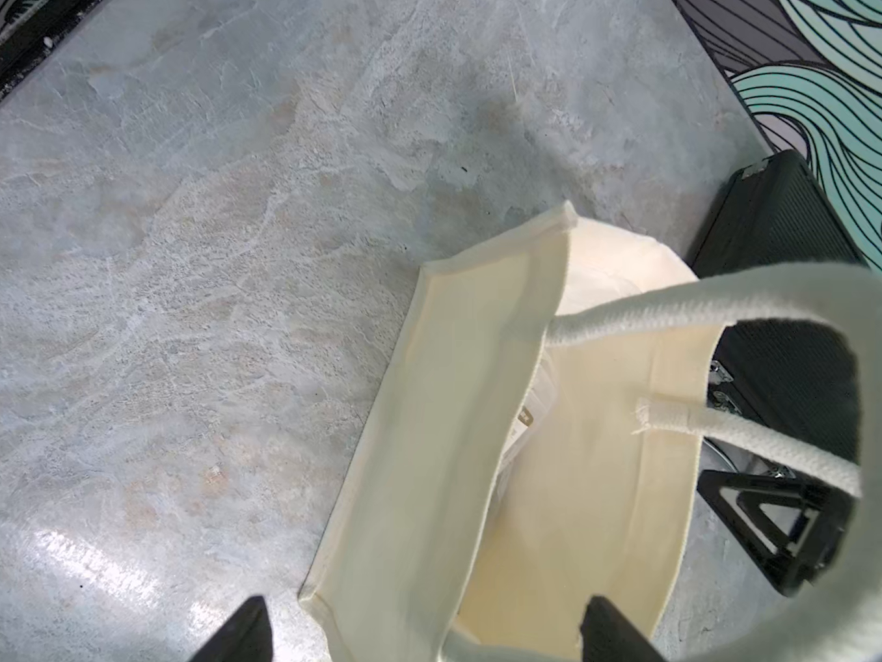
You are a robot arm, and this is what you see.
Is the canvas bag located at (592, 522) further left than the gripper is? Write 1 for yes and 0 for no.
0
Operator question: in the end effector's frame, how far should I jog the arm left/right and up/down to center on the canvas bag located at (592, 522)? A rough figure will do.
right by 0.10 m; down by 0.10 m
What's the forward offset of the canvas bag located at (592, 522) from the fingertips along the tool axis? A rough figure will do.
0.13 m
